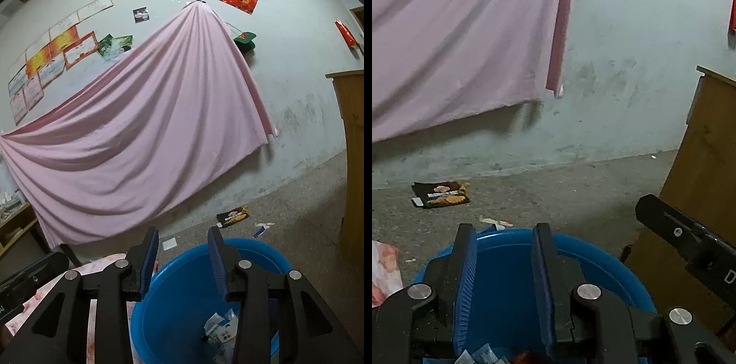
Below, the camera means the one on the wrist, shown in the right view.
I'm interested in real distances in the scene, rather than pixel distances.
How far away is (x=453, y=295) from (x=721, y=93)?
727 mm

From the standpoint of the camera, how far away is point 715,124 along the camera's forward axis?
2.132 feet

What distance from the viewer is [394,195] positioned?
103.8 cm

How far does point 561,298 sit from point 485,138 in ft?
3.867

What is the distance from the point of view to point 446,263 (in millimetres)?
92

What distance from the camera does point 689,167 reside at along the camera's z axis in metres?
0.724

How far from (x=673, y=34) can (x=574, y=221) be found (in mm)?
1266

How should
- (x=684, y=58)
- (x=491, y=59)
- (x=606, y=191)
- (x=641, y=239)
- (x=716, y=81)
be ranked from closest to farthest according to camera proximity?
1. (x=716, y=81)
2. (x=641, y=239)
3. (x=491, y=59)
4. (x=606, y=191)
5. (x=684, y=58)

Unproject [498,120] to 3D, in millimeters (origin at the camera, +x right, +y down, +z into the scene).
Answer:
(-219, -249, 1204)

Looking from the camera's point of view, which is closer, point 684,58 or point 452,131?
point 452,131

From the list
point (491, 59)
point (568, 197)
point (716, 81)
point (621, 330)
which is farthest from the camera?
point (568, 197)

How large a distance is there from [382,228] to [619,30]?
1.325 meters

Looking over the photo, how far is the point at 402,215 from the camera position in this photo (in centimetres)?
96.8

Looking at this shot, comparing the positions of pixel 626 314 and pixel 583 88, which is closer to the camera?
pixel 626 314

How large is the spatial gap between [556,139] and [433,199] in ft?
2.134

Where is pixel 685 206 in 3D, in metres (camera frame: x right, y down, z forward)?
(0.342, 0.068, 0.747)

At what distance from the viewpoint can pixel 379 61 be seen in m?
0.745

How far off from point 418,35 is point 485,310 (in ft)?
2.583

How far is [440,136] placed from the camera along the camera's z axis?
1.080 metres

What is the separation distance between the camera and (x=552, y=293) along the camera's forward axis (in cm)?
8.5

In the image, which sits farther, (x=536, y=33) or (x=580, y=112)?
(x=580, y=112)

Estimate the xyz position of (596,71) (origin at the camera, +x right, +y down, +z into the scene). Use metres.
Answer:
(0.211, -0.511, 1.382)

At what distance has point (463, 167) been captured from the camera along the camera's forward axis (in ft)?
4.016
